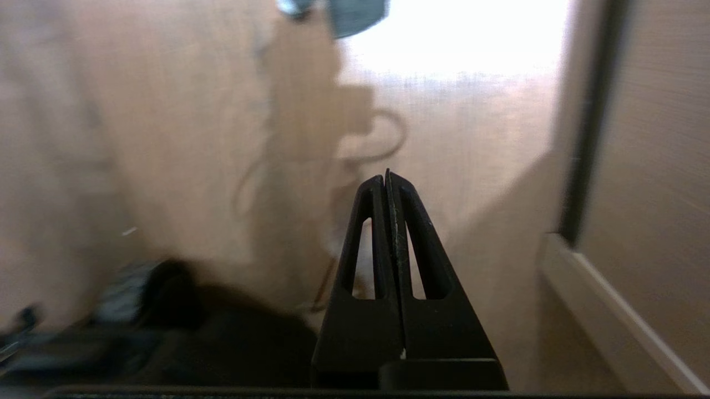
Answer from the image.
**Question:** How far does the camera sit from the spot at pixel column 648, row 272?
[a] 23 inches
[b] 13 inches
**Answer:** [b]

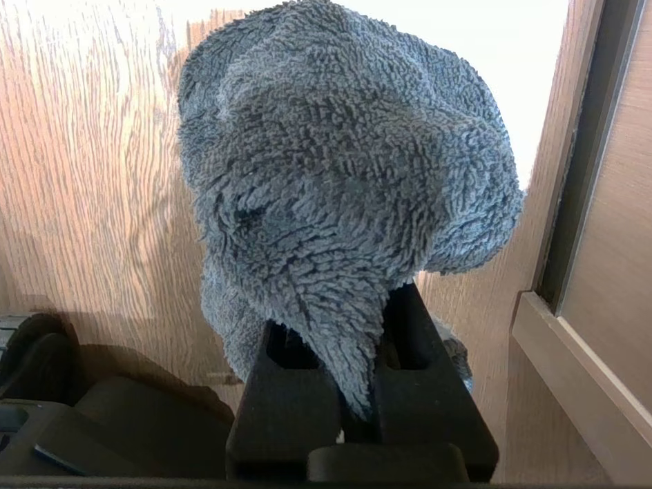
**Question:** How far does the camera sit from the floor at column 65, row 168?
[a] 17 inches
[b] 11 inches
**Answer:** [a]

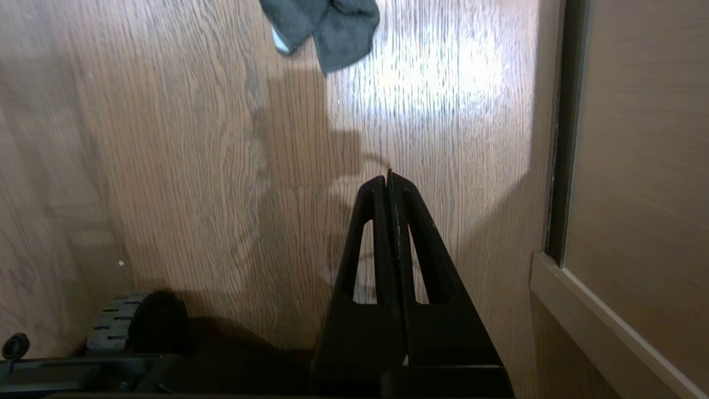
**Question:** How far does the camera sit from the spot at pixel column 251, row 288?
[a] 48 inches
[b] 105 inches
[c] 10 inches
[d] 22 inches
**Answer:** [d]

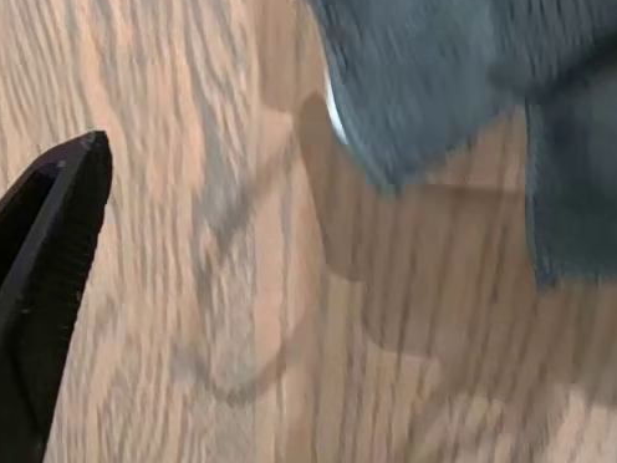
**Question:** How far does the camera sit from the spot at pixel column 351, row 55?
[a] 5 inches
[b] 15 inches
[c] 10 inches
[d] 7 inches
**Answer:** [d]

